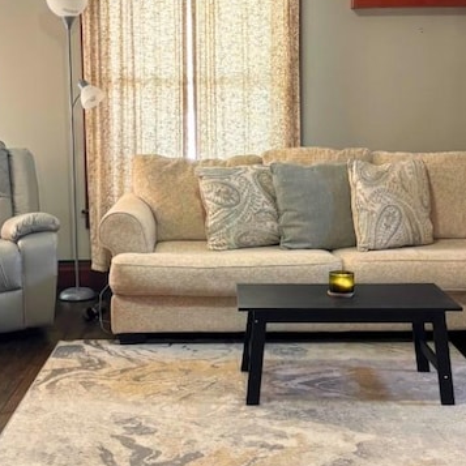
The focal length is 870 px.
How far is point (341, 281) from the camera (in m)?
3.463
